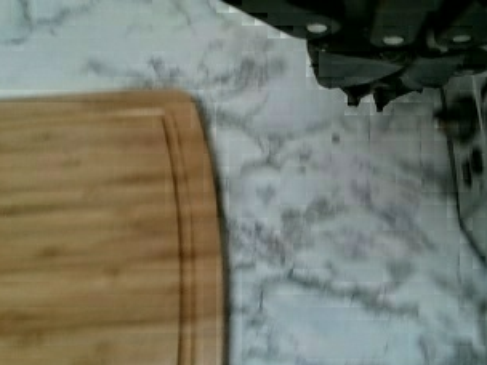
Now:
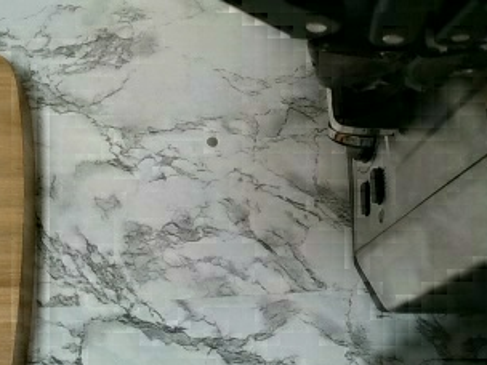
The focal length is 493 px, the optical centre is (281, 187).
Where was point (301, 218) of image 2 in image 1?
[412, 194]
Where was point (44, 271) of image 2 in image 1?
[229, 247]
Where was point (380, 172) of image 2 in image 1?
[477, 151]
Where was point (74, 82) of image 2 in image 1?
[230, 103]
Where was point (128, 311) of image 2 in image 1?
[290, 272]
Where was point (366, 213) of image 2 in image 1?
[468, 185]
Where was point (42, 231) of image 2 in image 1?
[224, 218]
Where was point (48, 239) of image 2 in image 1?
[229, 223]
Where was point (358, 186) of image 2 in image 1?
[459, 164]
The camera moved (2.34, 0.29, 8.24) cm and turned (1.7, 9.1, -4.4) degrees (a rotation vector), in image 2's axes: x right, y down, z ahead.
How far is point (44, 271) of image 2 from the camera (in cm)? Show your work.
Same point in image 1: (229, 247)
Lens distortion: small
Without the rotation = (229, 247) rotated by (-1.7, -9.1, 4.4) degrees = (142, 257)
Parallax in x = 142 - 44 = 98 px
Pixels from centre = 142 - 281 = -139 px
Depth = (focal length * move right - pixels from centre * move ahead) / parallax = (493 * 2.34 - (-139) * 8.24) / 98 = (1153.62 - (-1145.36)) / 98 = 2298.98 / 98 = 23.5 cm
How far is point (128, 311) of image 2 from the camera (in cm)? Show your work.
Same point in image 1: (290, 272)
Lens distortion: small
Without the rotation = (290, 272) rotated by (-1.7, -9.1, 4.4) degrees = (204, 286)
Parallax in x = 204 - 128 = 76 px
Pixels from centre = 204 - 281 = -77 px
Depth = (focal length * move right - pixels from centre * move ahead) / parallax = (493 * 2.34 - (-77) * 8.24) / 76 = (1153.62 - (-634.48)) / 76 = 1788.1 / 76 = 23.5 cm
